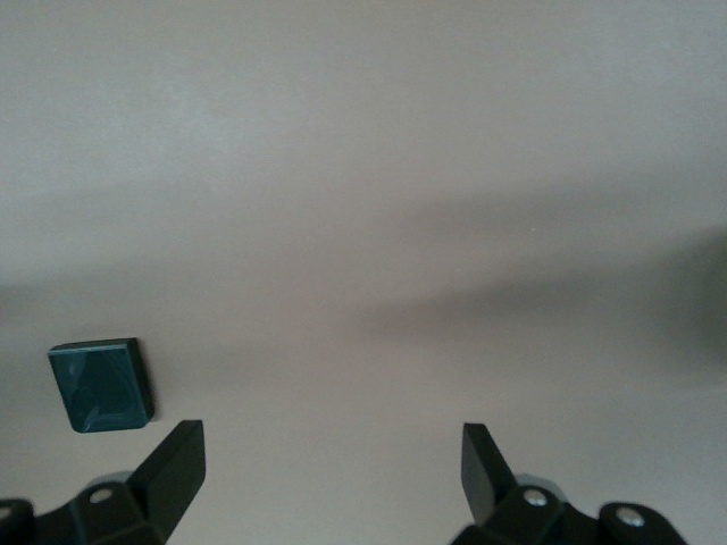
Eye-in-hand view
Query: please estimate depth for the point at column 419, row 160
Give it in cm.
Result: roughly 34.7 cm
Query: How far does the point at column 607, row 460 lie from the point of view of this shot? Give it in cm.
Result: roughly 41.5 cm
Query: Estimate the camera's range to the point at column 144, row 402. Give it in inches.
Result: roughly 15.4 in
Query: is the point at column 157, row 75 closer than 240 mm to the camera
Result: no
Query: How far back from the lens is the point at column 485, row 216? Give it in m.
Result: roughly 0.357 m
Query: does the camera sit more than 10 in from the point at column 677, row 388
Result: yes
